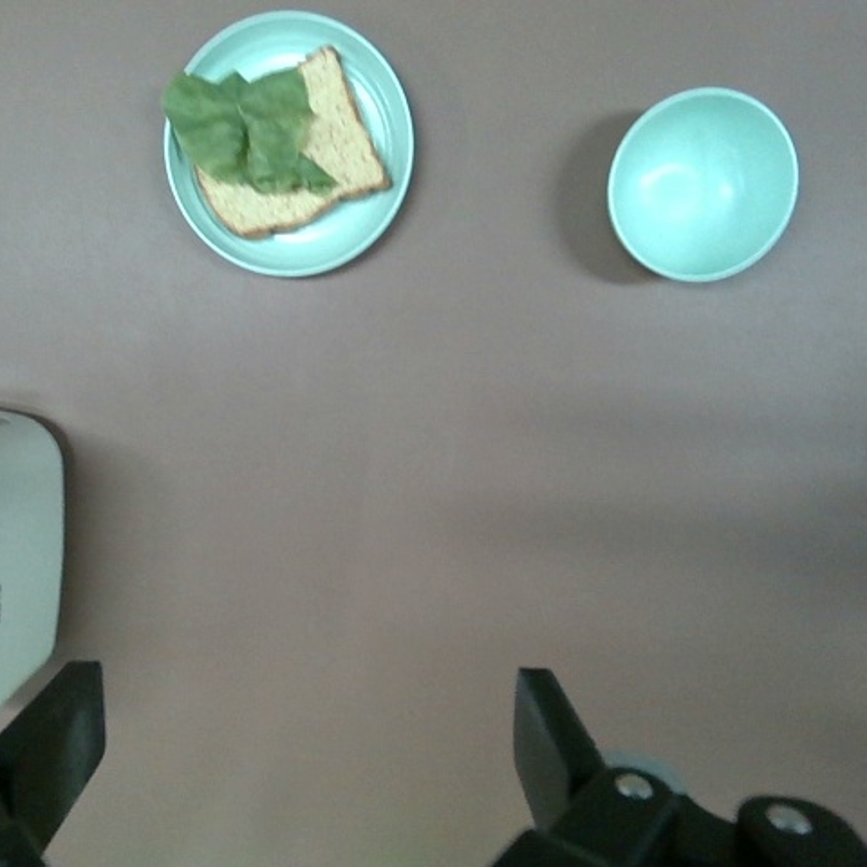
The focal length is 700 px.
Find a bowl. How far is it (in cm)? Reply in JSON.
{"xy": [703, 172], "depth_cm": 54.7}
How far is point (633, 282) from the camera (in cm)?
57.7
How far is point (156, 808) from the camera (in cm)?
69.2
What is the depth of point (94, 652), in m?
0.668
